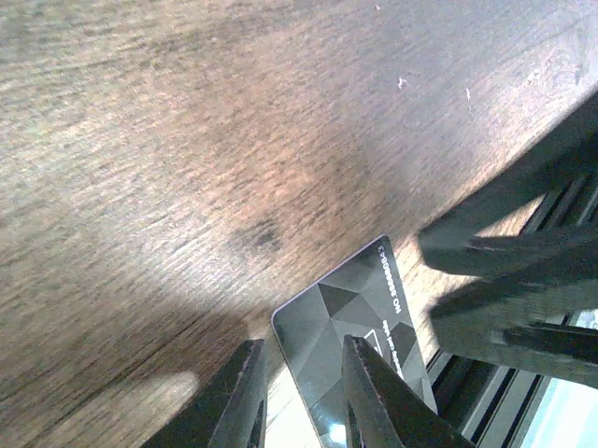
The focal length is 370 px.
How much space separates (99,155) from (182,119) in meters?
0.02

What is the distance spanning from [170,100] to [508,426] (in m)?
0.21

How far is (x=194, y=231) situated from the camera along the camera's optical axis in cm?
8.7

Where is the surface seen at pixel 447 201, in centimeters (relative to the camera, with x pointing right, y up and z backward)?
(6.1, 1.1, -15.3)

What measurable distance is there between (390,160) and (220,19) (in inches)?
2.79

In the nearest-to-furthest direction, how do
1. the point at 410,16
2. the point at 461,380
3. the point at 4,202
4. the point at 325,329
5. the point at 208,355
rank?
1. the point at 4,202
2. the point at 208,355
3. the point at 325,329
4. the point at 410,16
5. the point at 461,380

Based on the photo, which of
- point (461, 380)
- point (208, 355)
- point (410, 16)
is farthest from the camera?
point (461, 380)

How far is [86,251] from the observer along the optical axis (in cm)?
7.3

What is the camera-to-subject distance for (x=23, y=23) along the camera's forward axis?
0.217ft

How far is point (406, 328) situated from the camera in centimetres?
13.8

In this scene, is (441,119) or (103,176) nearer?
(103,176)

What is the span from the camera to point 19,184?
0.218ft

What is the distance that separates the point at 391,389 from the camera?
6.5 centimetres

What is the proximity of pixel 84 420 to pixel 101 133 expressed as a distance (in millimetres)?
59

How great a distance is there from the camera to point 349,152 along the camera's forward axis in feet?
0.39

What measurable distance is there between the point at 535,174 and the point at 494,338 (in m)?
0.04

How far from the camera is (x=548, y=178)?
0.10 meters

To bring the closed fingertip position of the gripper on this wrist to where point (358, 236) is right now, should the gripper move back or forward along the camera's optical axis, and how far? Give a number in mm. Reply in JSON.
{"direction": "forward", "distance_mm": 26}

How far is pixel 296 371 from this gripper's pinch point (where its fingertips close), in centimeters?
1.4

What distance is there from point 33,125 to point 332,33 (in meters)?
0.08

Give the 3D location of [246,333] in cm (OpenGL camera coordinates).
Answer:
(-1.5, -2.8, -9.6)

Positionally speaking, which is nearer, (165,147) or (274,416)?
(165,147)

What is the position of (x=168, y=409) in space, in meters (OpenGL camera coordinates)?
(-0.031, -0.042, -0.084)

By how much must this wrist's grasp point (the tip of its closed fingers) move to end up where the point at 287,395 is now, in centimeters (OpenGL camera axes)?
(-0.5, -1.4, -1.0)

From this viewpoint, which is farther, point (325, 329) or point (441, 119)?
point (441, 119)

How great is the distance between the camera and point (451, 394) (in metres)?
0.16

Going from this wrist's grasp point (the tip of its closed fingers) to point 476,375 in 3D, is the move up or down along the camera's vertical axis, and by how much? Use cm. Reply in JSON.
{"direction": "down", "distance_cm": 3.5}
